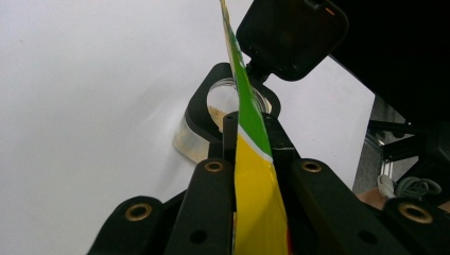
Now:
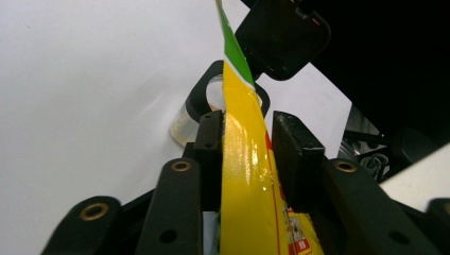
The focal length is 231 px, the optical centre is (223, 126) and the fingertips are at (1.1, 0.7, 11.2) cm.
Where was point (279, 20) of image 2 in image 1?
[287, 12]
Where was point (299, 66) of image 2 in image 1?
[313, 64]
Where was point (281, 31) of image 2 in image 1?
[290, 25]
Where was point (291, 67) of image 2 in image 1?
[303, 65]
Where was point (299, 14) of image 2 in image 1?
[310, 4]
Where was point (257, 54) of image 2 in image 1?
[263, 52]
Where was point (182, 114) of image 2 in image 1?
[183, 126]
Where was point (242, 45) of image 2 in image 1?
[246, 44]
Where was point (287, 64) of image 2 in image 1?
[298, 62]
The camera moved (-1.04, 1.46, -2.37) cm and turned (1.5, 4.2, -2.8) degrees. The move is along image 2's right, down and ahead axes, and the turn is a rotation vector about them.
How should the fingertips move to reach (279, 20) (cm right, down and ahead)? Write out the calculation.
Match in image 1: (287, 12)
Lens distortion: small
Without the rotation = (287, 12) rotated by (-1.5, -4.2, 2.8) degrees = (274, 24)
Shift in x = 274 - 279 = -5 px, too small to triangulate
Depth by eye: about 20.4 cm
Right of the camera = (x - centre x) * depth / focal length = (279 - 223) * 20.4 / 231 = 4.9 cm
Down from the camera = (y - centre y) * depth / focal length = (20 - 126) * 20.4 / 231 = -9.4 cm
Offset = (right, down, depth) - fingertips = (4.9, -9.4, 20.4) - (1.1, 0.7, 11.2) = (3.8, -10.1, 9.2) cm
Between the fingers? no
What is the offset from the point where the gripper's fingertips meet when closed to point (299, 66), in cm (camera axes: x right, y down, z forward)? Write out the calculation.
Match in image 1: (313, 64)
Lens distortion: small
Without the rotation = (313, 64) rotated by (-1.5, -4.2, 2.8) degrees = (296, 76)
Shift in y = 76 - 66 = 10 px
Pixels from centre = 76 - 126 = -50 px
Depth = (focal length * move down - pixels from centre * move ahead) / shift = (231 * 1.46 - (-50) * (-2.37)) / 10 = (337.26 - 118.5) / 10 = 218.76 / 10 = 21.9 cm
Right of the camera = (x - centre x) * depth / focal length = (299 - 223) * 21.9 / 231 = 7.2 cm
Down from the camera = (y - centre y) * depth / focal length = (66 - 126) * 21.9 / 231 = -5.7 cm
Offset = (right, down, depth) - fingertips = (7.2, -5.7, 21.9) - (1.1, 0.7, 11.2) = (6.1, -6.4, 10.7) cm
Between the fingers? no
